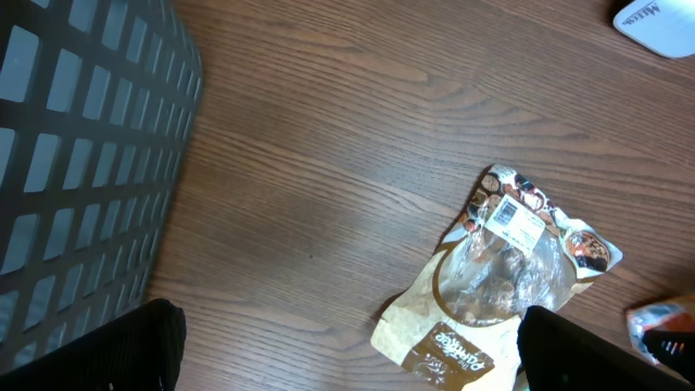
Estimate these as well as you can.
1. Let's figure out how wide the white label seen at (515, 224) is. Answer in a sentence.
Measured across, the white label seen at (515, 224) comes to 4.8 cm.
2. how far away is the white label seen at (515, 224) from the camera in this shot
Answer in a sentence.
The range from the camera to the white label seen at (515, 224) is 34.6 cm.
